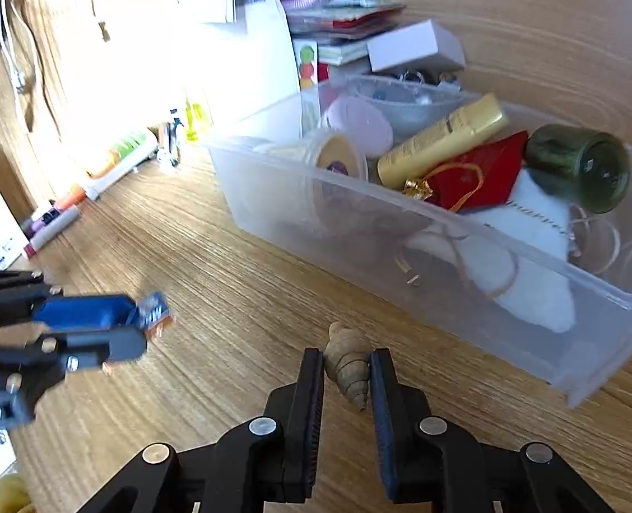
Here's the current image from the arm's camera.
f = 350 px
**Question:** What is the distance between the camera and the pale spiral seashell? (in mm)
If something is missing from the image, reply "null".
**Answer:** 116 millimeters

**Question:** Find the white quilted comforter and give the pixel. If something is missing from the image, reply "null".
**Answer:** null

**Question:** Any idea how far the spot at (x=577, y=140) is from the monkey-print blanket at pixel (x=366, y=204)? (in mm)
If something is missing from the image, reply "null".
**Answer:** null

